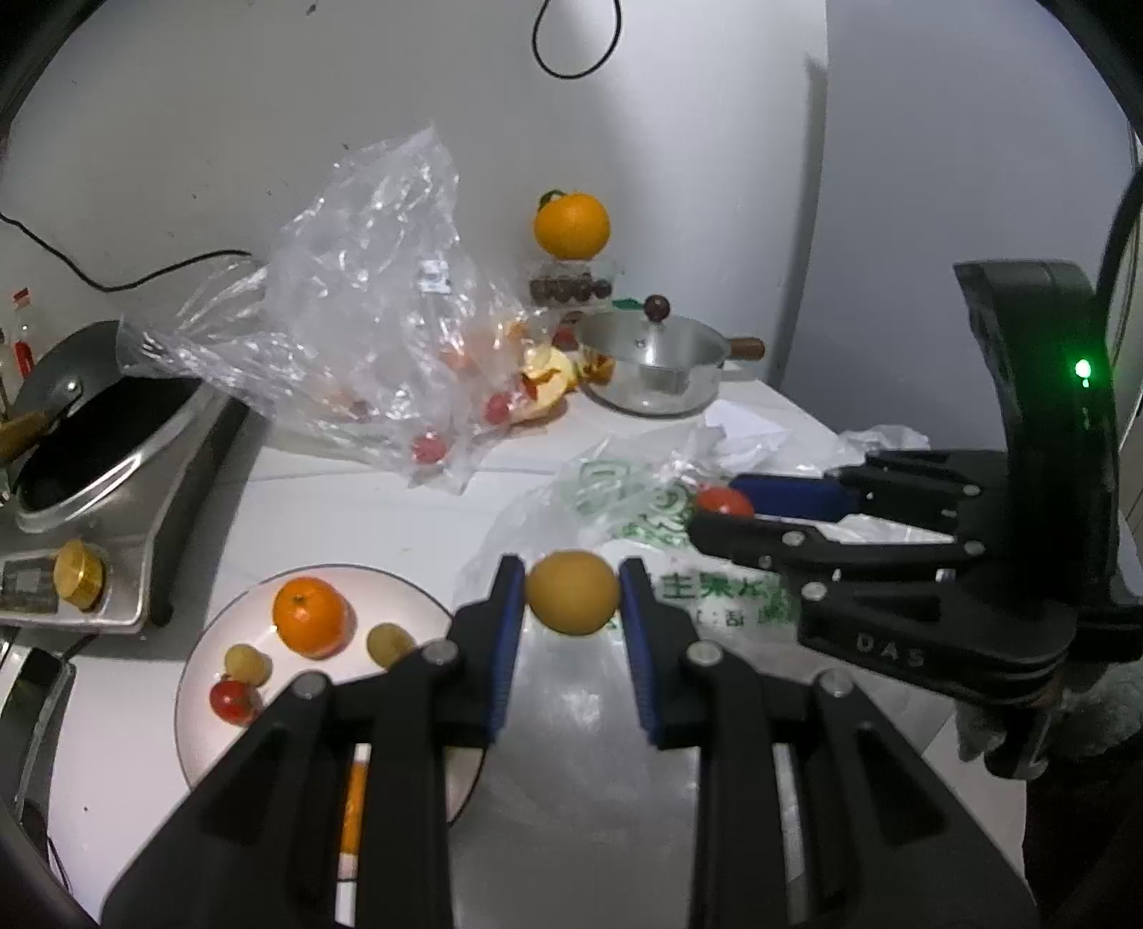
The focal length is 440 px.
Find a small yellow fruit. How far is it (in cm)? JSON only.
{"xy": [569, 588], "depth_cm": 11.1}
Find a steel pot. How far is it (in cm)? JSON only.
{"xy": [652, 362], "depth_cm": 39.8}
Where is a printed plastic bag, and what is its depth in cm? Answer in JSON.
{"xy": [371, 336], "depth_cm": 29.9}
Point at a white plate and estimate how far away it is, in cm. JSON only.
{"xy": [378, 598], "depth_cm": 21.8}
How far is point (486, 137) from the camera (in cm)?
46.5
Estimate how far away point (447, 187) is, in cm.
30.4
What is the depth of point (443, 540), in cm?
29.0
